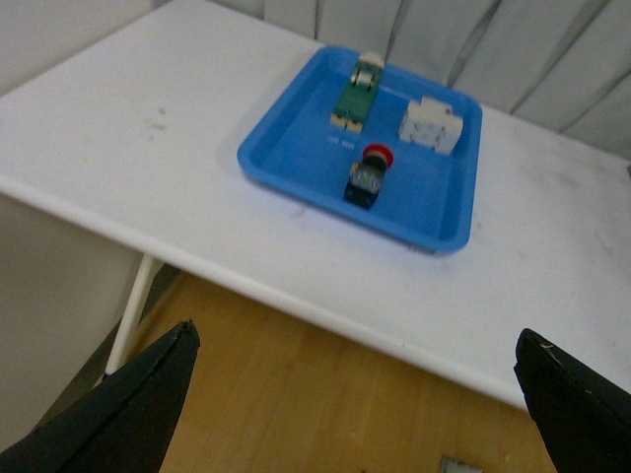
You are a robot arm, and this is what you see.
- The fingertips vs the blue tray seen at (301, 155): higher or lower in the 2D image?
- Lower.
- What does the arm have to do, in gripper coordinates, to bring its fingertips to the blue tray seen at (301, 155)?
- 2.5 centimeters left, 7.9 centimeters down and 39.2 centimeters forward.
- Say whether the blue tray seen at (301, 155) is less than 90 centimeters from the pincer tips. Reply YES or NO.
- YES.
